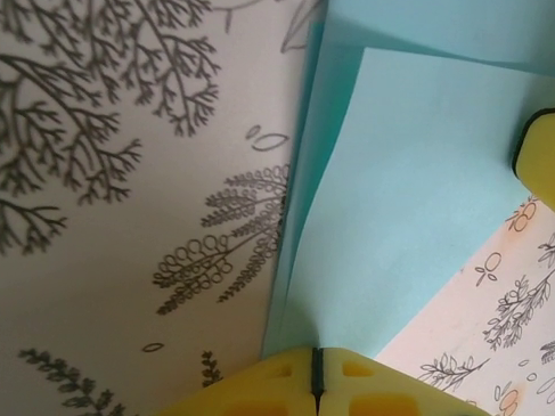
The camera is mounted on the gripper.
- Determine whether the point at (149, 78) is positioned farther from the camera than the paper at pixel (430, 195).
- No.
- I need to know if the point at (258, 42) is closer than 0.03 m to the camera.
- No.
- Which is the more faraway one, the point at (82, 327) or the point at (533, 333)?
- The point at (533, 333).
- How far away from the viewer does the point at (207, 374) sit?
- Roughly 0.083 m.
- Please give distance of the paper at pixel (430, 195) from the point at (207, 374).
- Roughly 0.056 m.
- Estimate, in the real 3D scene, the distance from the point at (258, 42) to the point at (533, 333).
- Roughly 0.129 m.
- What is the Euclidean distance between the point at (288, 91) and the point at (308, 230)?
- Roughly 0.025 m.
